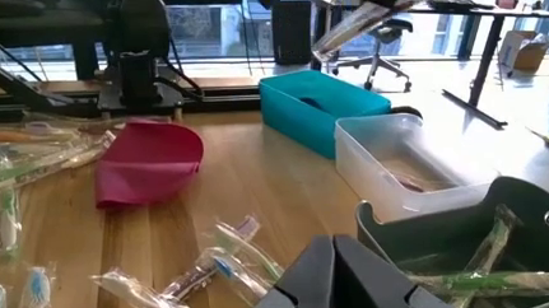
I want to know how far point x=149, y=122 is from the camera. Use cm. 55.0 centimetres.
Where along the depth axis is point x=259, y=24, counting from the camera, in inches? 142.9 inches.
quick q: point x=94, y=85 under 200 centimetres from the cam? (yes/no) Yes.
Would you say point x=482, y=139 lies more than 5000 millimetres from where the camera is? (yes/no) No.
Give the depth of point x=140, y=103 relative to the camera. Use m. 0.655 metres.
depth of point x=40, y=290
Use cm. 33.4 centimetres.
